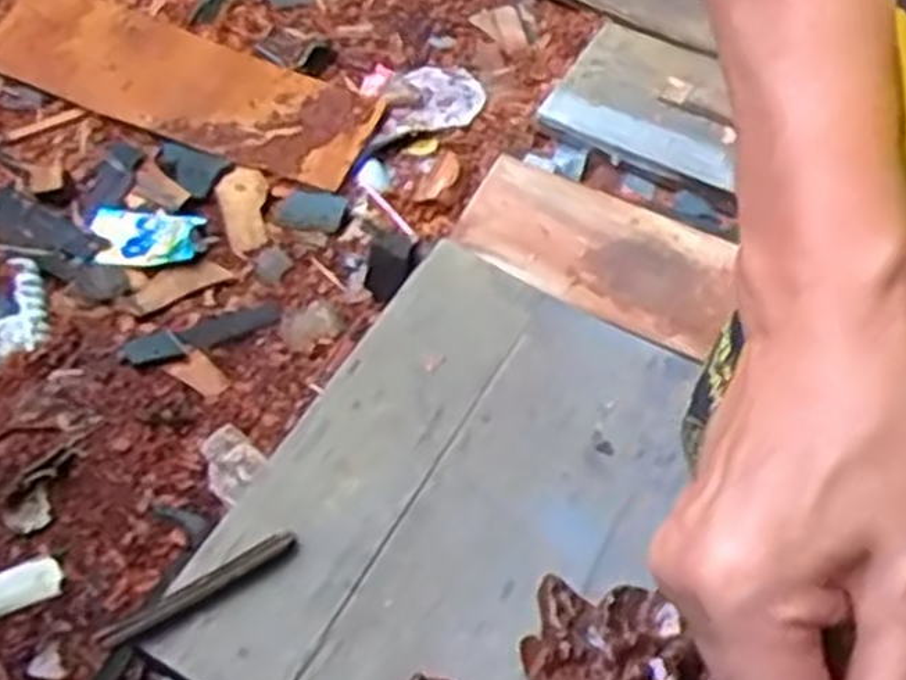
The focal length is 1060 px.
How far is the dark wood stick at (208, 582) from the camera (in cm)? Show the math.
Edges: (103, 645), (296, 535)
True size ≈ 22.3 cm
Apparent size = √((296 − 103)² + (645 − 535)²) = 222 px
Depth = focal length × true size ÷ apparent size = 1060 × 22.3 ÷ 222 = 106.5 cm
